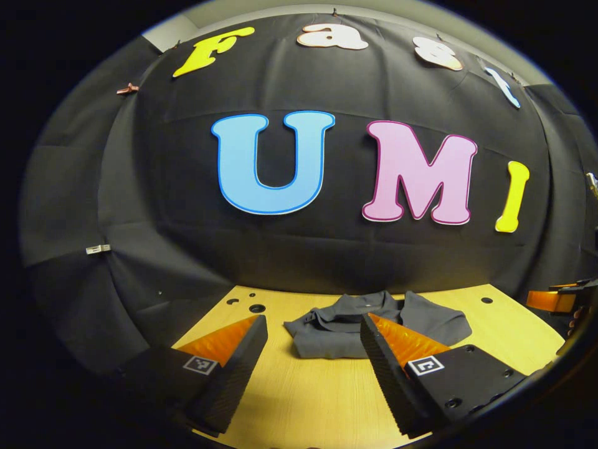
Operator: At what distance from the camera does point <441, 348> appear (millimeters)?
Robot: 69 millimeters.
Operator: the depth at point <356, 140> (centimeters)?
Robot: 45.1 centimeters.
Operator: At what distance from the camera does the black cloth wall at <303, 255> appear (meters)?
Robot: 0.580 meters.
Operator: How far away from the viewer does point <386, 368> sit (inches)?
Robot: 2.7 inches.
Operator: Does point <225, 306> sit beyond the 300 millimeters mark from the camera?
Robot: Yes.
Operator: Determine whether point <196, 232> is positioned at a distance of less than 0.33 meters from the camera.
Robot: No.
